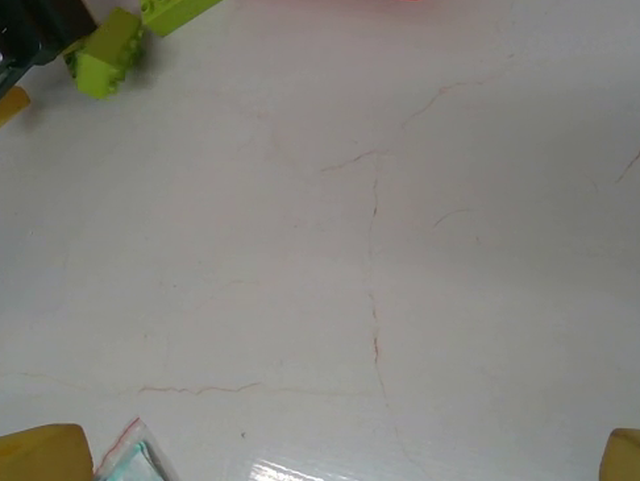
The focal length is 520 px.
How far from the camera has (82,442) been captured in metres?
0.092

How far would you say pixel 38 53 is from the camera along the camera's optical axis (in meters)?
0.332

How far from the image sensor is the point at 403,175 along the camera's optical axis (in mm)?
289

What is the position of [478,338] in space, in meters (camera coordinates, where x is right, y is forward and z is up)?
(0.080, 0.255, -0.049)

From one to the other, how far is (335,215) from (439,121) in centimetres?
7.8

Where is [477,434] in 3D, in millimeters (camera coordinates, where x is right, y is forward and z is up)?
(78, 247, -96)

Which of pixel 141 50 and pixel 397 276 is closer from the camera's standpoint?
pixel 397 276

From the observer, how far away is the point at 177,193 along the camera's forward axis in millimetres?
364

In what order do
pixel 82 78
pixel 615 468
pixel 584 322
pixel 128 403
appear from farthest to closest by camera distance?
pixel 82 78
pixel 128 403
pixel 584 322
pixel 615 468

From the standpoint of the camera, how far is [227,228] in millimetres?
339

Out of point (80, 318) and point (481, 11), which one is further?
point (80, 318)

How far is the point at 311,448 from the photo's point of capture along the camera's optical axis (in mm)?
286

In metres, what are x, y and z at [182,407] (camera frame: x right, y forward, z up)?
(-0.089, 0.331, -0.108)

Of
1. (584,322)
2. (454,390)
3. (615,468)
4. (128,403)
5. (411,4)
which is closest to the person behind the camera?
(615,468)

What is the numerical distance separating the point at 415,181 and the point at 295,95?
0.332 feet

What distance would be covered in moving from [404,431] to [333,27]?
9.60 inches

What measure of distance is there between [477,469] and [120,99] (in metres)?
0.357

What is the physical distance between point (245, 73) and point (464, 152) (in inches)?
6.40

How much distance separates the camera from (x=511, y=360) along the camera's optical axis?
24.6 cm

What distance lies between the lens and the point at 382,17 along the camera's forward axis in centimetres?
31.3

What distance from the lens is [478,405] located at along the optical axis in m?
0.250

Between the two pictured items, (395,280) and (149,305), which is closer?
(395,280)

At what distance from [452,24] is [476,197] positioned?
10.1cm
